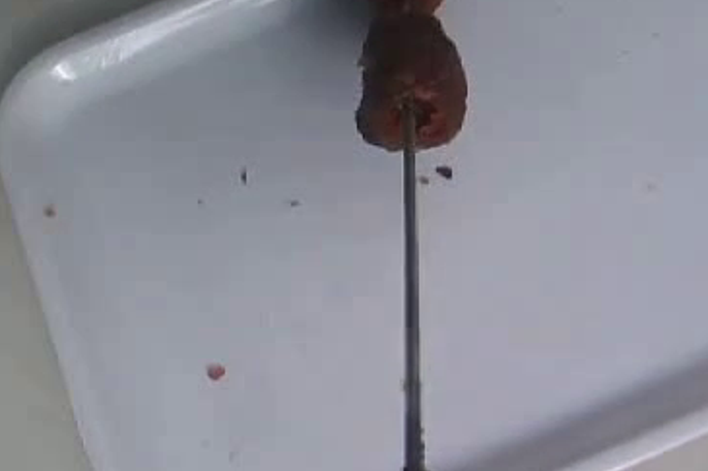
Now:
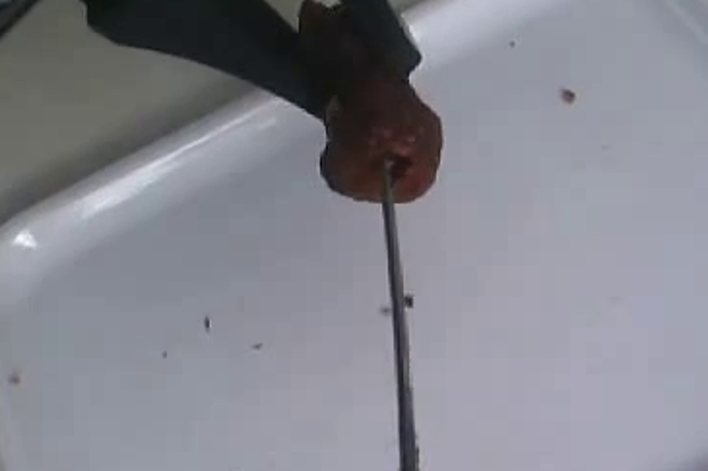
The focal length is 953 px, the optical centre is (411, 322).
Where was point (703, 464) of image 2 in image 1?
out of view
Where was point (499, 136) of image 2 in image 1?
[550, 13]
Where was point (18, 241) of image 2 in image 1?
[53, 73]
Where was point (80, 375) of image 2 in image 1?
[114, 216]
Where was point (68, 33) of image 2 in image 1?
out of view
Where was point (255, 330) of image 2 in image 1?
[291, 188]
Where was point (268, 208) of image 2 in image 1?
[310, 65]
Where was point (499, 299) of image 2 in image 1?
[537, 179]
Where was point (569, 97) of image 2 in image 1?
out of view
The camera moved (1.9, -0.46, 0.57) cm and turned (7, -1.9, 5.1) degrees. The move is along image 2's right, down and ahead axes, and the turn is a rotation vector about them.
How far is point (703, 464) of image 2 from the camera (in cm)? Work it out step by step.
Match in image 1: out of view, so can't triangulate
Depth by eye ~ 25.3 cm
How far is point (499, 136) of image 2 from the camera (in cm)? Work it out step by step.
Match in image 1: (550, 13)
Lens distortion: small
Without the rotation = (550, 13) rotated by (-7, 1.9, -5.1) degrees = (555, 124)
Disparity in x = 555 - 499 = 56 px
Pixels from centre = 555 - 411 = 144 px
Depth = (focal length * move right - pixels from centre * move ahead) / disparity = (953 * 1.9 - 144 * 0.57) / 56 = (1810.7 - 82.08) / 56 = 1728.62 / 56 = 30.9 cm
